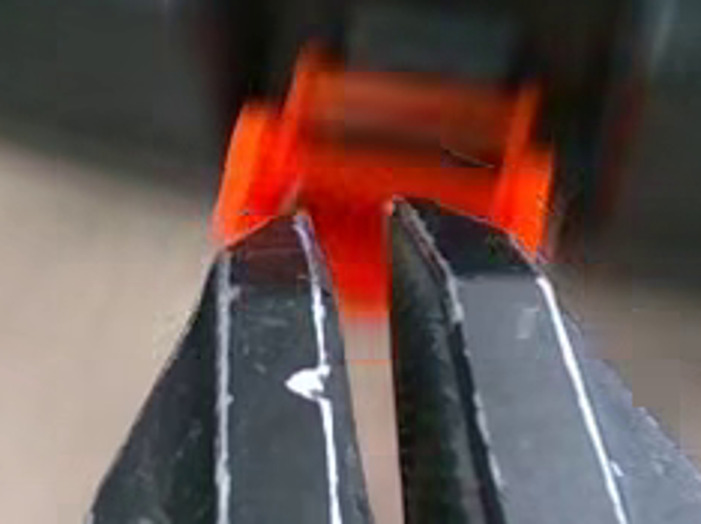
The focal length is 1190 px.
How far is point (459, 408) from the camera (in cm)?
6.7
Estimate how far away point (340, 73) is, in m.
0.111
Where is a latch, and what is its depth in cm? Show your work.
Position in the image: (384, 160)
Edges: (226, 161), (554, 219)
Size in the image = √((554 − 226)² + (219 − 161)²) = 333 px
Real size ≈ 3.2 cm
Depth = focal length × real size / size in the image = 1190 × 3.2 / 333 = 11.4 cm
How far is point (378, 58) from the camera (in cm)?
11.0
